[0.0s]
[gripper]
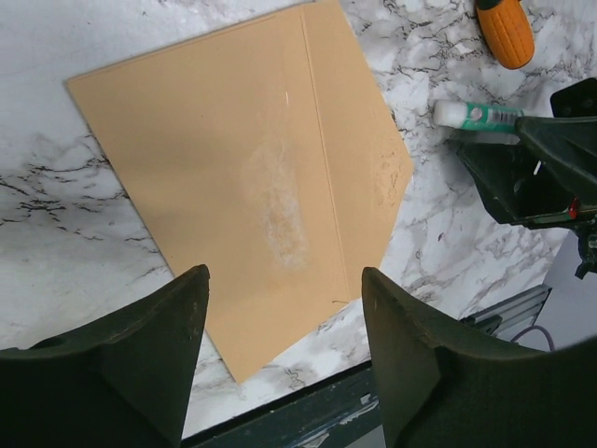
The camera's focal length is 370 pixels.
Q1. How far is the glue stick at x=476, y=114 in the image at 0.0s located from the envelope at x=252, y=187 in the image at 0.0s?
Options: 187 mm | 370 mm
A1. 187 mm

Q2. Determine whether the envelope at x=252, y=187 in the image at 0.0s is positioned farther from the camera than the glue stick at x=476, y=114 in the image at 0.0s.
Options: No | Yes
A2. No

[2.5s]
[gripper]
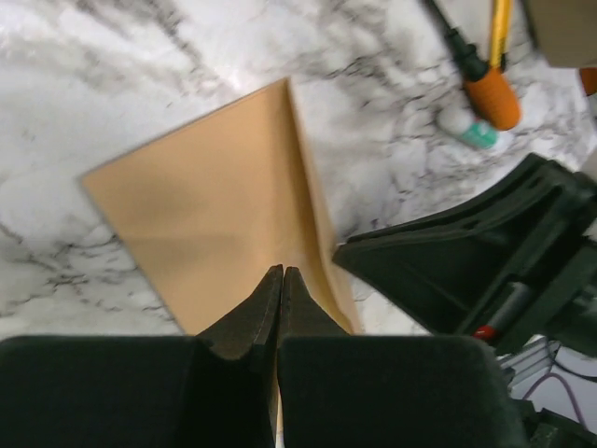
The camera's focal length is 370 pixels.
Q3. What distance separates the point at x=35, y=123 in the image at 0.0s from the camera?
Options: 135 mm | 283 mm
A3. 135 mm

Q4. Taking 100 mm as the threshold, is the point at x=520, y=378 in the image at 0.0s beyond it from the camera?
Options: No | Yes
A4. No

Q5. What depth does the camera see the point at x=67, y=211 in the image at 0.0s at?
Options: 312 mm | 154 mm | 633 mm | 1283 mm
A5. 154 mm

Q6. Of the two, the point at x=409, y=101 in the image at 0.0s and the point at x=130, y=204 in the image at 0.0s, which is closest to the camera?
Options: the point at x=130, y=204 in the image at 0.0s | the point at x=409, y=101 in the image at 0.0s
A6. the point at x=130, y=204 in the image at 0.0s

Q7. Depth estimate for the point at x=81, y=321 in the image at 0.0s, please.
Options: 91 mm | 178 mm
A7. 178 mm

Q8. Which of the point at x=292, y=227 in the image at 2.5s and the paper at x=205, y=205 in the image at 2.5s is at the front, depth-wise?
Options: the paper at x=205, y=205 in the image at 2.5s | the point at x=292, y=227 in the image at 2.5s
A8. the paper at x=205, y=205 in the image at 2.5s

